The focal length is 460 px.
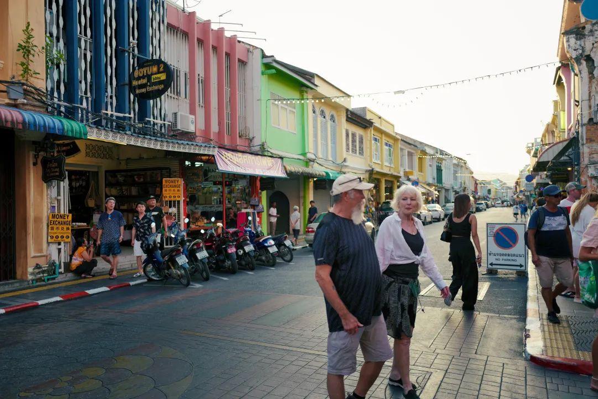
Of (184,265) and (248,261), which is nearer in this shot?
(184,265)

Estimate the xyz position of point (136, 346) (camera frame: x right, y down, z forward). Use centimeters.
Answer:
(-196, 177, 554)

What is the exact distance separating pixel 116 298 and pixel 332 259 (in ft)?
22.3

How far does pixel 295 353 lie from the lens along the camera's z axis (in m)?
5.17

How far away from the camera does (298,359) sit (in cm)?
499

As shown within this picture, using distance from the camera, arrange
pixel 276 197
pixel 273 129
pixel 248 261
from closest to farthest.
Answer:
pixel 248 261 → pixel 273 129 → pixel 276 197

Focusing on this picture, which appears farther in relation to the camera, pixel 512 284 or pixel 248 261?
pixel 248 261

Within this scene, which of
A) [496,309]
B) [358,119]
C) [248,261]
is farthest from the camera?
[358,119]

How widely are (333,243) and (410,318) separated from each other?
4.43 ft

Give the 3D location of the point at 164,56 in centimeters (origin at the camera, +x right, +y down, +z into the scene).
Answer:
(-432, -457, 1473)

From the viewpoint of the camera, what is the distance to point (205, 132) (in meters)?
16.7

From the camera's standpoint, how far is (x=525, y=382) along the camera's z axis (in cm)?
427

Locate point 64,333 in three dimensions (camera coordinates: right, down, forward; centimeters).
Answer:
(-318, 182, 622)

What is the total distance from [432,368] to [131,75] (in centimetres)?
1157

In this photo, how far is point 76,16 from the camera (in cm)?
1138

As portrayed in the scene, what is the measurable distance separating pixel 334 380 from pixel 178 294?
622cm

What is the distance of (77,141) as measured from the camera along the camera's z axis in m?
13.7

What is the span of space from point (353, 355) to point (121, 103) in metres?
11.6

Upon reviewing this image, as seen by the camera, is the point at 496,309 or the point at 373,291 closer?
the point at 373,291

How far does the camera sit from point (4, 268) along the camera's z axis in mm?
9894

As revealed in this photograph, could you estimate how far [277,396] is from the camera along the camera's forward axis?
4.02 meters

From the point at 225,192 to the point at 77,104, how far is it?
704cm

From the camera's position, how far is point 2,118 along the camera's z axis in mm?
8107
